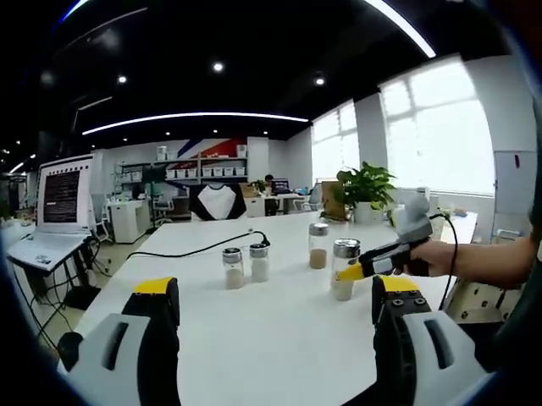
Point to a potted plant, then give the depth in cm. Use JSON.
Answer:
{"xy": [364, 188], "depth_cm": 91.5}

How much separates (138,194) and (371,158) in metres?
6.11

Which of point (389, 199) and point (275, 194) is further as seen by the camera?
point (275, 194)

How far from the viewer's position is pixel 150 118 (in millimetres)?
2735

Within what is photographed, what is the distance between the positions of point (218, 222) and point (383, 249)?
0.98 meters

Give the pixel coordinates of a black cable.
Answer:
(195, 250)

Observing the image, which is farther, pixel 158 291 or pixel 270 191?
pixel 270 191

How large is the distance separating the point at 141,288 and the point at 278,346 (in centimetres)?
22.3

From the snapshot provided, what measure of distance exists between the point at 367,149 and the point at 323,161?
1.44m

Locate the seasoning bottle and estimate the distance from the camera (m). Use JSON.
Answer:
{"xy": [342, 288], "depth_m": 0.302}

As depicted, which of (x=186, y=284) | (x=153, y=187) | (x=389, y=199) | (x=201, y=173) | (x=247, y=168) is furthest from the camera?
(x=247, y=168)

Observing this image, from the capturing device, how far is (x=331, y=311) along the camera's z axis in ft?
0.91

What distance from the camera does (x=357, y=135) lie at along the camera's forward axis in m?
2.87

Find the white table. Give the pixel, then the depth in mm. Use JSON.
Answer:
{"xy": [279, 338], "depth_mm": 216}

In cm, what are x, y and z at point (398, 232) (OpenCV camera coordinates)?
(20.0, 5.2, 24.1)

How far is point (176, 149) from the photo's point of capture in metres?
4.76

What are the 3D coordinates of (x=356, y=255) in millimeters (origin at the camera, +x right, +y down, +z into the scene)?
(148, 102, 296)

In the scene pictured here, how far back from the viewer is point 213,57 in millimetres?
1919

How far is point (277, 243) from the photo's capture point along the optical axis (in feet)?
2.31

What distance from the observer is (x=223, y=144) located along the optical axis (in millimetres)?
5224

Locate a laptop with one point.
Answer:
(51, 211)

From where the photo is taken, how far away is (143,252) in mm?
497
